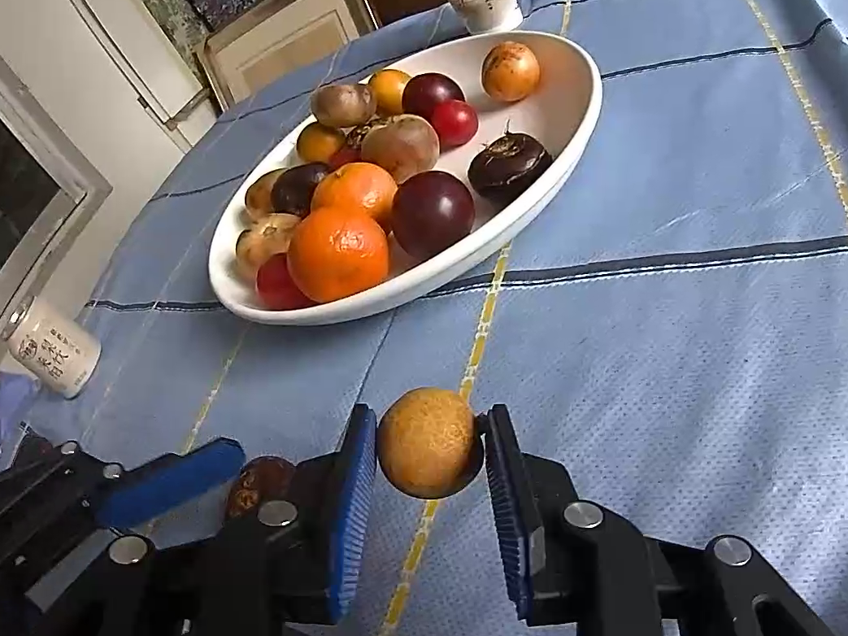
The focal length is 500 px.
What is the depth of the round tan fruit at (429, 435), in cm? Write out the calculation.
True size ≈ 2.8 cm
Edge pixels: (429, 387), (429, 500)
Size in pixels = 500 - 387 = 113 px
Depth = focal length · true size / size in pixels = 500 · 2.8 / 113 = 12.4 cm
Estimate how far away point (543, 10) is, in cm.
40.2
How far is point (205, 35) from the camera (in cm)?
146.7
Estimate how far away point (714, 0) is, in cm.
29.4
